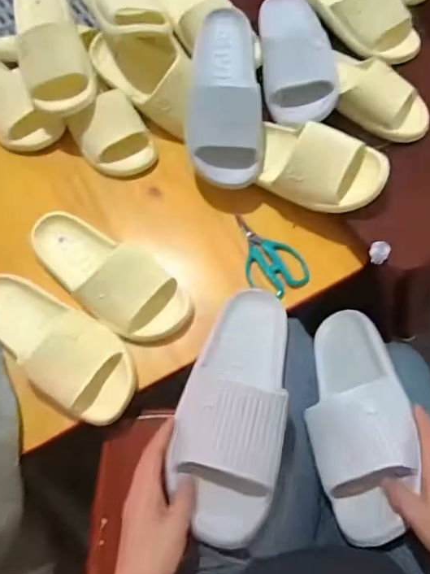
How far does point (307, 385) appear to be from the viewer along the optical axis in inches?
23.26

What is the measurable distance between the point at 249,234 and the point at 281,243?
0.049m

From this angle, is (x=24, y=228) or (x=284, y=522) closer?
(x=284, y=522)

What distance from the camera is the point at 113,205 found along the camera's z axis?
0.743 metres

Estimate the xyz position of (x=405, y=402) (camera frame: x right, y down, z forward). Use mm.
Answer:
(211, 127, 528)

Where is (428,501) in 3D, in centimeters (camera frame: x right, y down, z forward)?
(19.4, 19.3, 43.7)

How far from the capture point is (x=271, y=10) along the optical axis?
752 millimetres

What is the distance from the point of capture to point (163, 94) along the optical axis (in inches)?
28.52

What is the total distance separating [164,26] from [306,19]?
22.8cm

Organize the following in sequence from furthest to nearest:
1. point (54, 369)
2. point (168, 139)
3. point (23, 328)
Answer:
point (168, 139), point (23, 328), point (54, 369)

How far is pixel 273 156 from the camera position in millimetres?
682

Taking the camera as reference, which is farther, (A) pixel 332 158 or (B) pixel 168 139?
(B) pixel 168 139

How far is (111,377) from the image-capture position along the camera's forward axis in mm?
607

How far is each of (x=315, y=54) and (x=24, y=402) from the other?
0.641 meters

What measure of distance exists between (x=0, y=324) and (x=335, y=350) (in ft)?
1.491

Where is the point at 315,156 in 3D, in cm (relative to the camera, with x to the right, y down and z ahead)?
(13.7, -17.7, 62.4)

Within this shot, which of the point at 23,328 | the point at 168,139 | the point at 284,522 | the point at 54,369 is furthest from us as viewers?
the point at 168,139

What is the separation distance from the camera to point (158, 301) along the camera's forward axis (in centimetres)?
63.5

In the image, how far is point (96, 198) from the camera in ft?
2.429

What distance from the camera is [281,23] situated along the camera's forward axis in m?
0.717

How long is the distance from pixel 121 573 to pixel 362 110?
26.20 inches

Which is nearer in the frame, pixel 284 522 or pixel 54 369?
pixel 284 522

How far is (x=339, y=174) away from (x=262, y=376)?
291 mm
